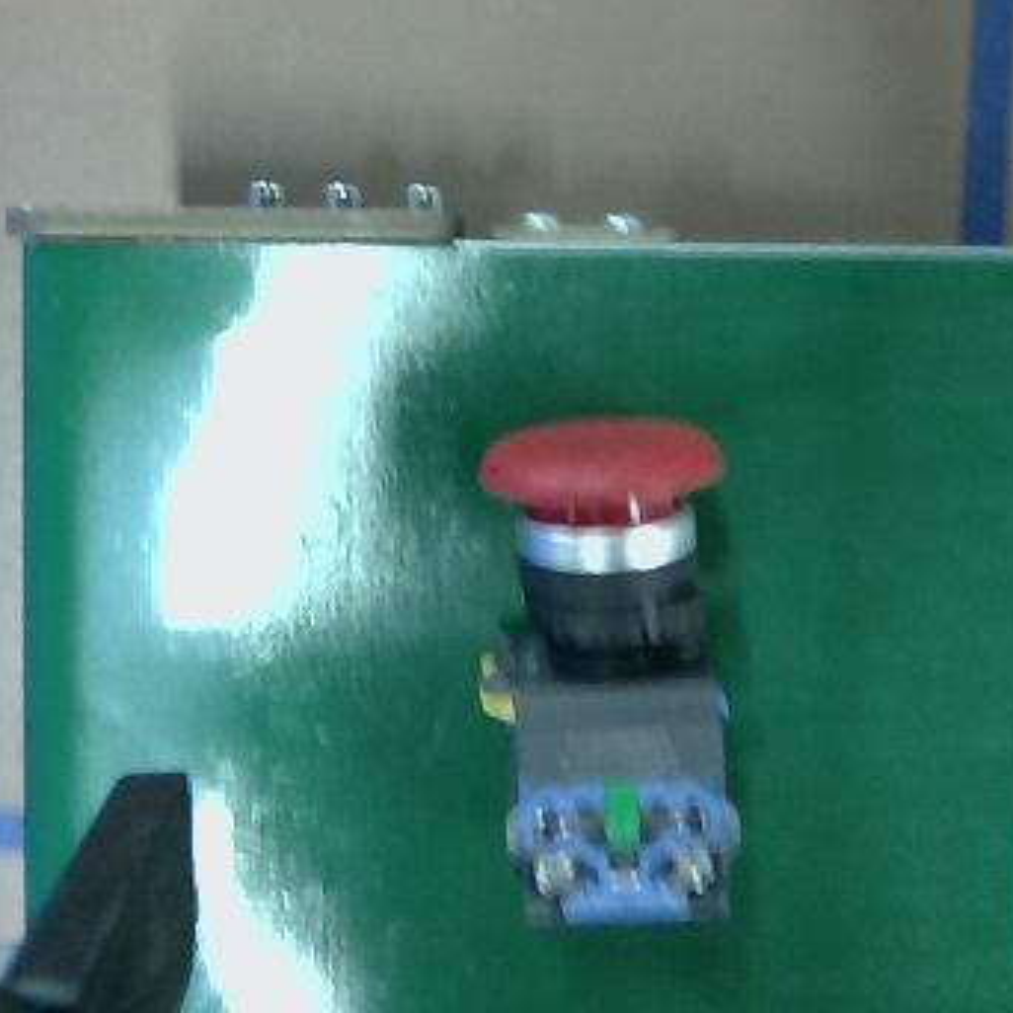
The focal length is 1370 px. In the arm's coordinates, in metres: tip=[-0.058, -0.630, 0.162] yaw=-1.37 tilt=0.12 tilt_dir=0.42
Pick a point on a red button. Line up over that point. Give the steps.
Red button: at (605, 626)
Spot straight below the gripper: (605, 640)
Gap right in the image ≈ 0.000 m
Gap up in the image ≈ 0.002 m
Image right, in the arm's axes = (cos(yaw), sin(yaw)) = (cos(-1.37), sin(-1.37)) = (0.199, -0.980)
Image up, in the arm's axes = (-sin(yaw), cos(yaw)) = (0.980, 0.199)
Move = gap right × image right + gap up × image up = 0.000 × (0.199, -0.980) + 0.002 × (0.980, 0.199) = (0.002, 0.000) m
Target = tip + move = (-0.058, -0.630) + (0.002, 0.000) = (-0.056, -0.630) m
Length of the move = √(0.002² + 0.000²) = 0.002 m
Lined up already (within 0.02 m)? 0.002 < 0.02, so yes
